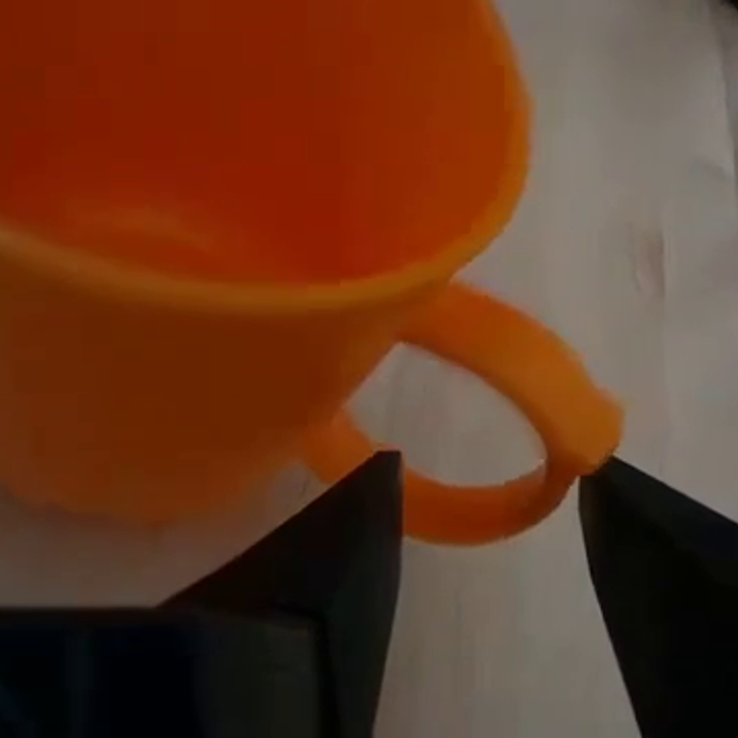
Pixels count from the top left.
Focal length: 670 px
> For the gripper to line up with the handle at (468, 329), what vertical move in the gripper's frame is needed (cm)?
Up by 3.1 centimeters.
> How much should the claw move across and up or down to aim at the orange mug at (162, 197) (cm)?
Left by 7.3 centimeters, then up by 4.2 centimeters.
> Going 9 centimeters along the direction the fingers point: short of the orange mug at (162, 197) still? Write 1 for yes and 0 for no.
0
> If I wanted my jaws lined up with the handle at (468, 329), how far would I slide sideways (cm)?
Left by 0.7 centimeters.
